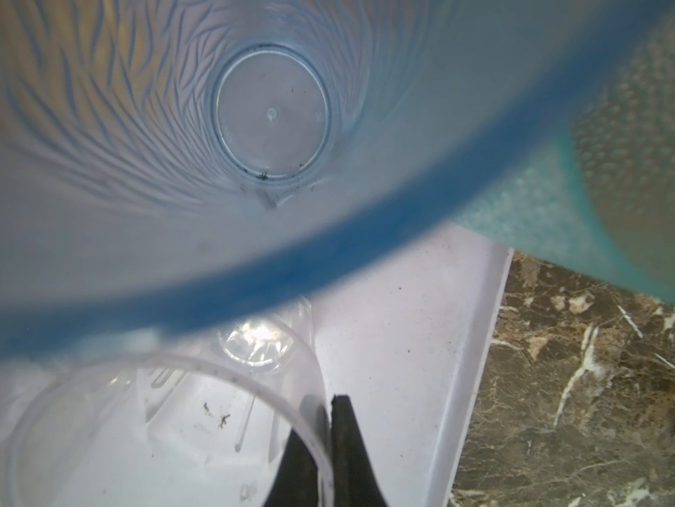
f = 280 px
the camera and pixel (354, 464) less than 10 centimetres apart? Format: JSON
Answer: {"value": true}
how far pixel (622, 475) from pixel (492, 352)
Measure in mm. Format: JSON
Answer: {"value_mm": 147}
